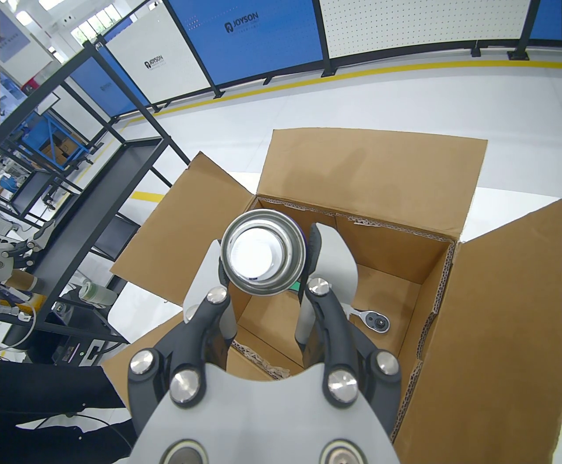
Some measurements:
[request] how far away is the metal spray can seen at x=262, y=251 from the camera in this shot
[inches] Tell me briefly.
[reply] Depth: 3.6 inches.
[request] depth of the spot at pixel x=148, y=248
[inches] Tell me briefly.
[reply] Depth: 12.0 inches.
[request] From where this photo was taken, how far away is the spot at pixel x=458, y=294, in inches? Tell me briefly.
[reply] That's 8.5 inches.
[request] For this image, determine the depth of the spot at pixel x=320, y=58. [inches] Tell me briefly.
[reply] Roughly 78.5 inches from the viewpoint.
